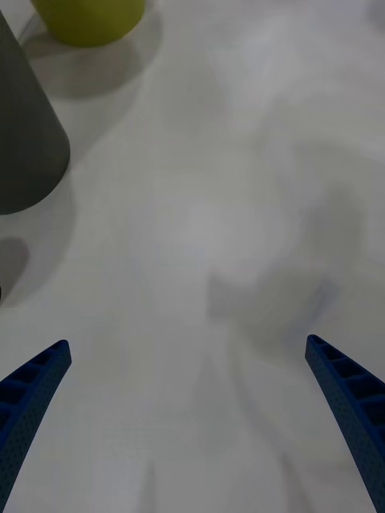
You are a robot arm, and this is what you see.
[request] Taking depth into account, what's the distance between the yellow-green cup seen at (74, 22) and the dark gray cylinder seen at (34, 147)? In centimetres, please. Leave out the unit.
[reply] 22.1
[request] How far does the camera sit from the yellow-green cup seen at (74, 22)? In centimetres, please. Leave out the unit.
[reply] 42.3
